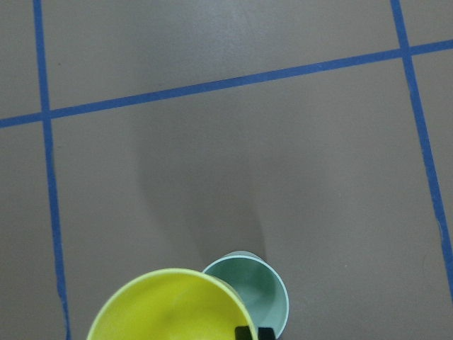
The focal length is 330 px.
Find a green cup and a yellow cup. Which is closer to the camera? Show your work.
Green cup: pixel (258, 285), depth ≈ 33.2 cm
Yellow cup: pixel (175, 304), depth ≈ 21.1 cm
Compare the depths: 21.1 < 33.2
Answer: yellow cup
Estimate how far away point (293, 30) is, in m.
0.365
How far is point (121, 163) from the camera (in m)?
0.361
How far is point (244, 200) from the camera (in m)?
0.351
